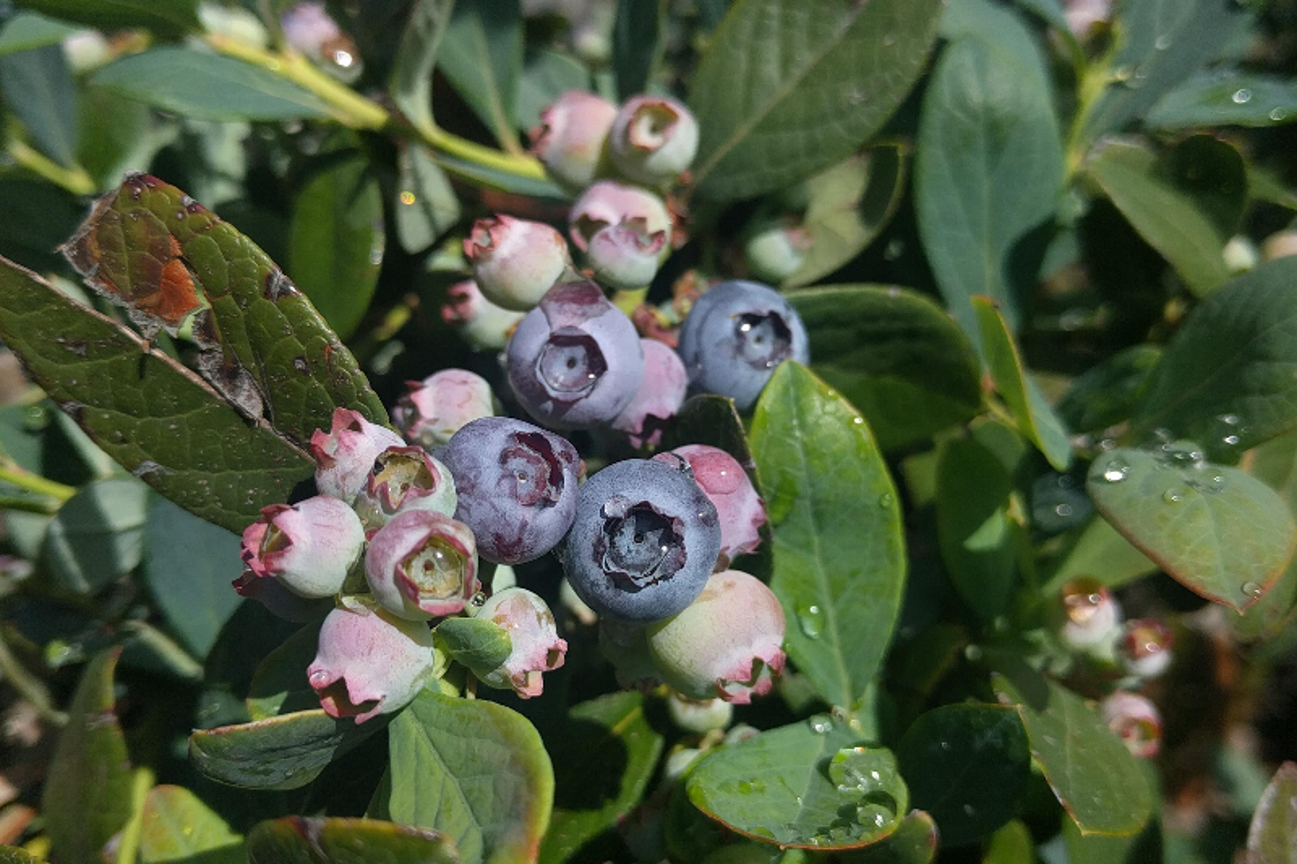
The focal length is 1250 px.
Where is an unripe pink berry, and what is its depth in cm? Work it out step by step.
Location: (722, 641)
Edges: (663, 680), (779, 602)
Size in pixels = √((779 − 663)² + (680 − 602)²) = 140 px
True size ≈ 1.4 cm
Depth = focal length × true size ÷ size in pixels = 1250 × 1.4 ÷ 140 = 12.5 cm
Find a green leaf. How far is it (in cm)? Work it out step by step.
Location: (829, 530)
Edges: (800, 365), (855, 702)
Size in pixels = √((855 − 800)² + (702 − 365)²) = 341 px
True size ≈ 3.9 cm
Depth = focal length × true size ÷ size in pixels = 1250 × 3.9 ÷ 341 = 14.3 cm
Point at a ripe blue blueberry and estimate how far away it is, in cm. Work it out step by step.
Location: (641, 542)
Edges: (612, 616), (670, 466)
Size in pixels = √((670 − 612)² + (616 − 466)²) = 161 px
True size ≈ 1.5 cm
Depth = focal length × true size ÷ size in pixels = 1250 × 1.5 ÷ 161 = 11.6 cm
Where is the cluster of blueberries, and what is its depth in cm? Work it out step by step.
Location: (532, 472)
Edges: (362, 720), (693, 122)
Size in pixels = √((693 − 362)² + (720 − 122)²) = 683 px
True size ≈ 6.6 cm
Depth = focal length × true size ÷ size in pixels = 1250 × 6.6 ÷ 683 = 12.1 cm
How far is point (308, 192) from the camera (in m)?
0.165
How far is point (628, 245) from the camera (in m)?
0.141
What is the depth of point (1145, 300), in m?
0.190
